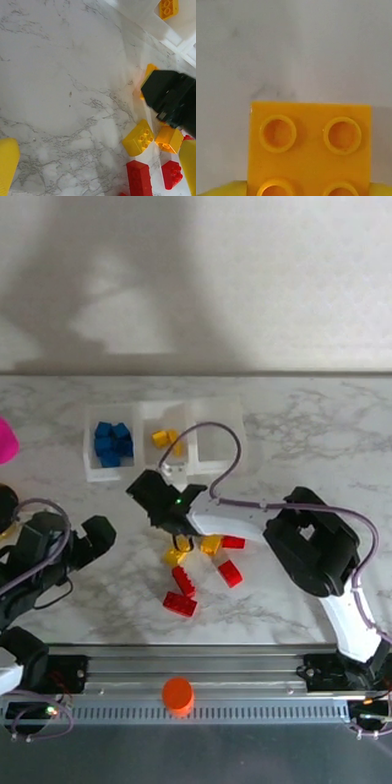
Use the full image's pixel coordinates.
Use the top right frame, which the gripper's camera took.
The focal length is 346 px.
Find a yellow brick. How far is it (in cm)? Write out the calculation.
Pixel: (309, 181)
Opposite edges: (247, 189), (370, 190)
Apparent size = √((370 - 247)² + (190 - 189)²) = 123 px
Real size ≈ 3.1 cm
Distance from the camera = focal length · real size / apparent size = 346 · 3.1 / 123 = 8.7 cm
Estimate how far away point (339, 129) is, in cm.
8.8
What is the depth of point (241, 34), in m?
0.12
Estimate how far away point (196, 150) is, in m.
0.11
